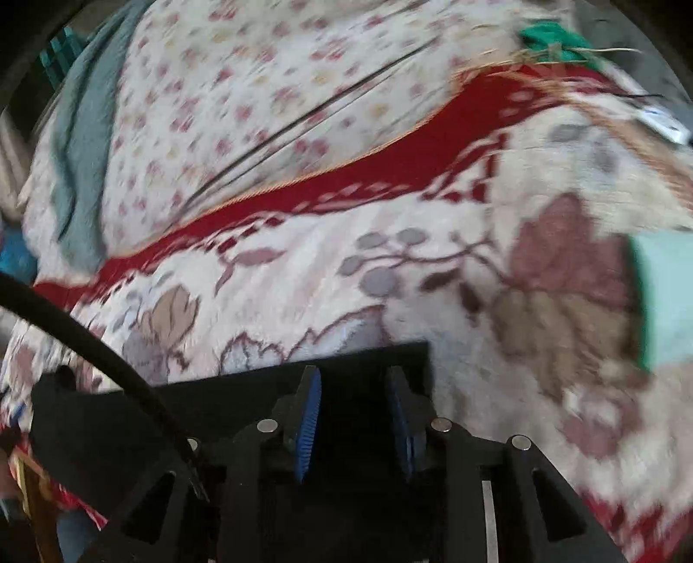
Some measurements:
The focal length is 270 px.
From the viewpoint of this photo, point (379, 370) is 13.3 cm away.
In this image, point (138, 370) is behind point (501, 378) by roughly 5.1 cm.
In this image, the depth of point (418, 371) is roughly 13.0 cm.
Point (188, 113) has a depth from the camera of 29.1 cm.
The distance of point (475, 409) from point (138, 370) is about 25.9 cm.
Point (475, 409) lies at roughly 12.0 cm from the camera.
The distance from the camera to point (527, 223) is 16.2 cm.
